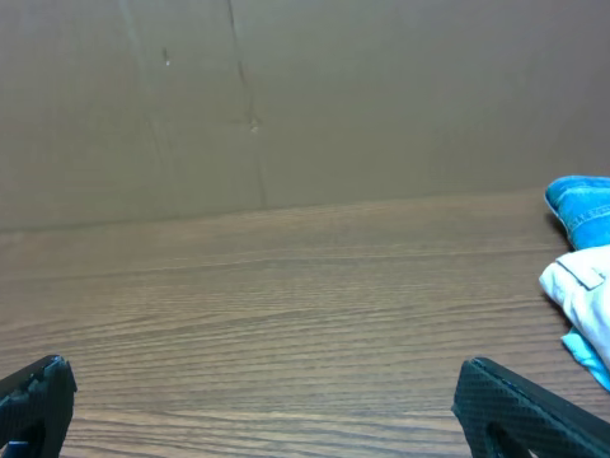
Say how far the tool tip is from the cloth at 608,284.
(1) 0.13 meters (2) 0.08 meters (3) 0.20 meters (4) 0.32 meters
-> (4)
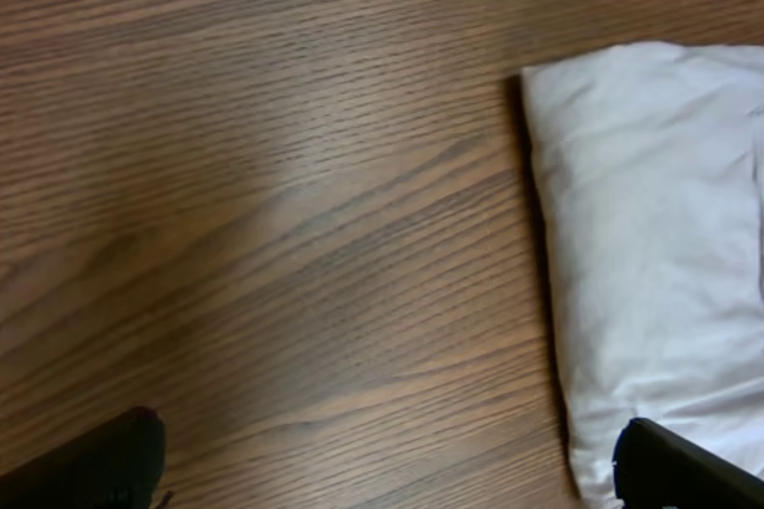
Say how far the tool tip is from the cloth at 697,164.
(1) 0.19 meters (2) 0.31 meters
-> (2)
